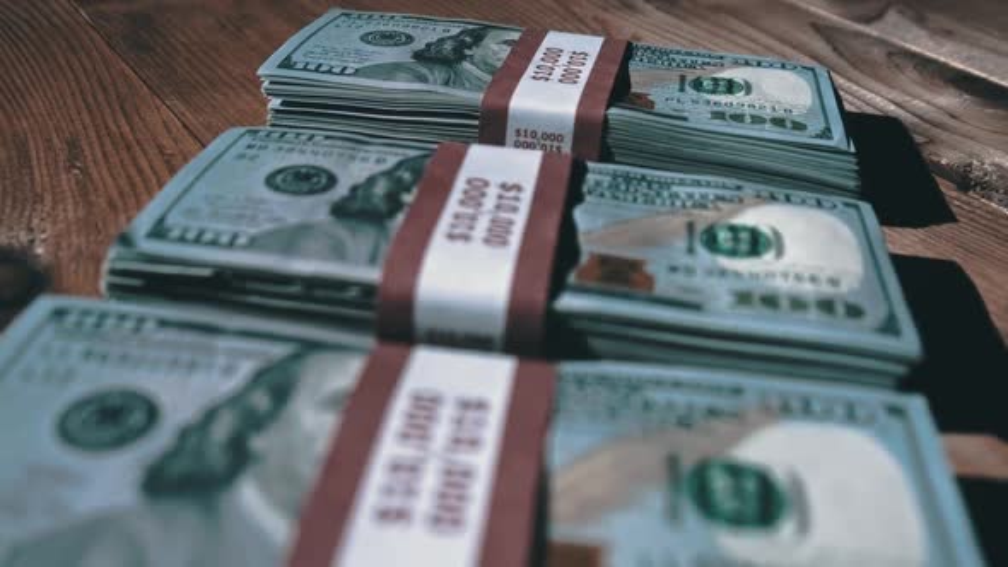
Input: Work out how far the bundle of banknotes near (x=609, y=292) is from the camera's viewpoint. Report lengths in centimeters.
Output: 30.5
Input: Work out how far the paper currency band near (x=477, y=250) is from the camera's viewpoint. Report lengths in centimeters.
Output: 30.5
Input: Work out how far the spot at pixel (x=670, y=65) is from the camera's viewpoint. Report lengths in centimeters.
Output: 39.6
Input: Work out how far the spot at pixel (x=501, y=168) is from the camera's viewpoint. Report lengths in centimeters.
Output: 33.1
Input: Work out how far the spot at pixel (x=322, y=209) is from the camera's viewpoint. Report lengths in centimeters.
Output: 32.6
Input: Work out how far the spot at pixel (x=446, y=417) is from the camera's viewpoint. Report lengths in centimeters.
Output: 27.4
